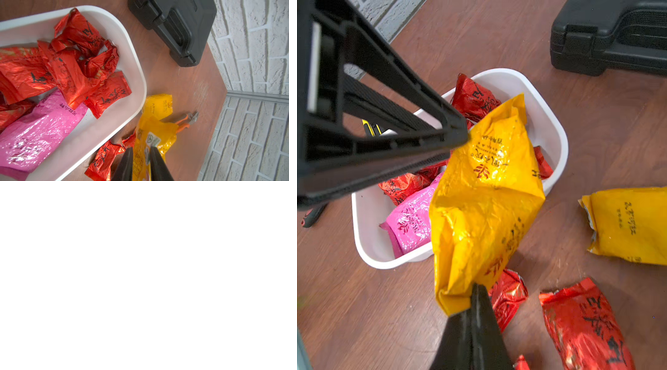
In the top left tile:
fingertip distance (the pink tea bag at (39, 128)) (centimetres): 14.6
